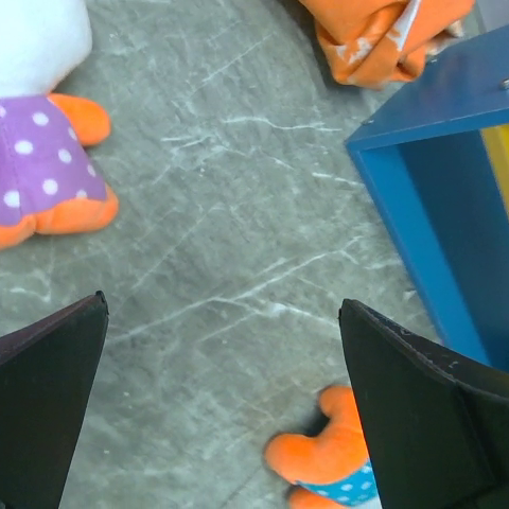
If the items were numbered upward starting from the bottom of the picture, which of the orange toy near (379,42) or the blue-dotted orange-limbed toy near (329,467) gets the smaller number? The blue-dotted orange-limbed toy
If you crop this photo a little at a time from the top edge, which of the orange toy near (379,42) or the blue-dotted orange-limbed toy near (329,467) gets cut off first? The orange toy
